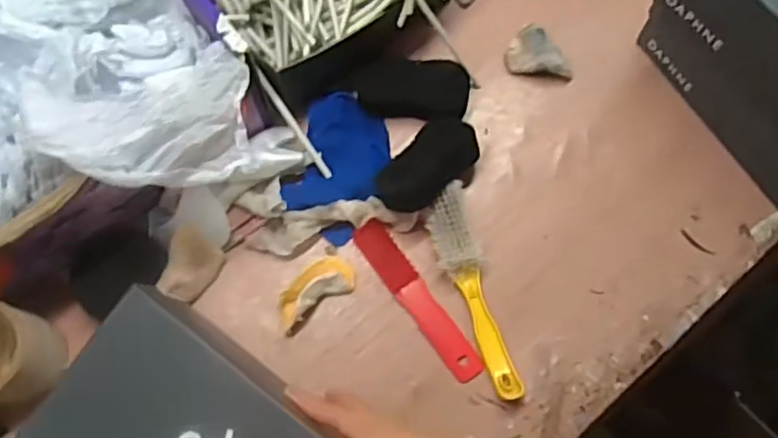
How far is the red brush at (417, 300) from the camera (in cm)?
66.4
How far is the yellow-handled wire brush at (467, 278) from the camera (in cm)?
65.2
